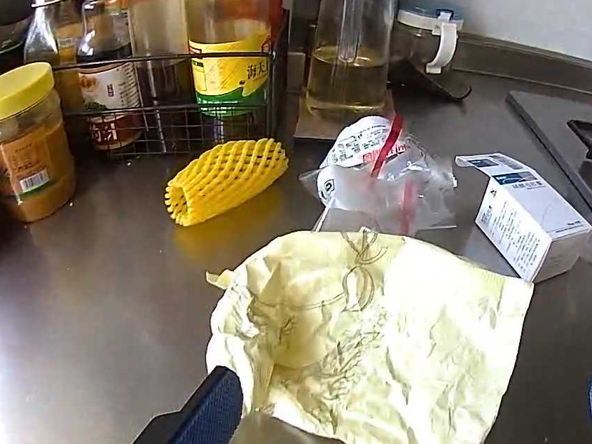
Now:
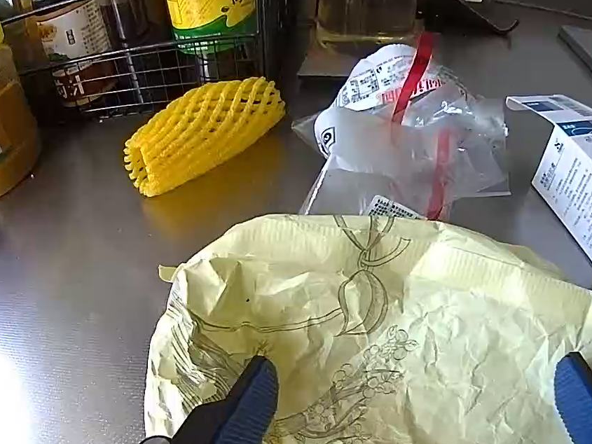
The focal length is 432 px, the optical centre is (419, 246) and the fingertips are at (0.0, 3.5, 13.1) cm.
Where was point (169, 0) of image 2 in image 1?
[196, 70]
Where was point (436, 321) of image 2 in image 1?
[405, 299]
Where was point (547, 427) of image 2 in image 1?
[481, 366]
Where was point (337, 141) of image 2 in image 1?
[335, 188]
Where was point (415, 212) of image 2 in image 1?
[390, 233]
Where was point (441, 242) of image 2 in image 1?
[407, 248]
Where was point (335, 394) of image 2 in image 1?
[340, 349]
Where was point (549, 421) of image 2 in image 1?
[482, 362]
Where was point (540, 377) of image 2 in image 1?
[475, 333]
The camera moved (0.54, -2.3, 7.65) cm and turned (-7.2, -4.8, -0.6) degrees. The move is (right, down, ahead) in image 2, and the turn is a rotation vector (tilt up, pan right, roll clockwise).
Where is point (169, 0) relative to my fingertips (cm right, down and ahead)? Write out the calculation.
Same point in image 1: (196, 70)
Lens distortion: too large to triangulate
Depth ≈ 19.9 cm
Right of the camera ≈ -15.2 cm
Down from the camera ≈ -15.0 cm
Offset = (right, down, depth) − fingertips = (-15.2, -15.0, 19.9) − (0.0, 3.5, 13.1) = (-15.2, -18.5, 6.8) cm
Is that point where the fingertips would close? no
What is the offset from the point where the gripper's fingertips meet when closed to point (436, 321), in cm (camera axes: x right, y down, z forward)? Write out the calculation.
Same point in image 1: (405, 299)
Lens distortion: small
Corrected for the turn = (405, 299) rotated by (7.2, 4.8, 0.6) degrees = (441, 244)
Shift in y = 244 − 321 = -77 px
Pixels from centre = 244 − 246 = -2 px
Depth = (focal length × move down − pixels from centre × move ahead) ÷ shift = (432 × (-2.3) − (-2) × 7.65) ÷ (-77) = (-993.6 − (-15.3)) ÷ (-77) = -978.3 ÷ (-77) = 12.7 cm
Right of the camera = (x − centre x) × depth ÷ focal length = (436 − 419) × 12.7 ÷ 432 = 0.5 cm
Down from the camera = (y − centre y) × depth ÷ focal length = (321 − 246) × 12.7 ÷ 432 = 2.2 cm
Offset = (right, down, depth) − fingertips = (0.5, 2.2, 12.7) − (0.0, 3.5, 13.1) = (0.5, -1.3, -0.4) cm
Is that point where the fingertips would close? maybe
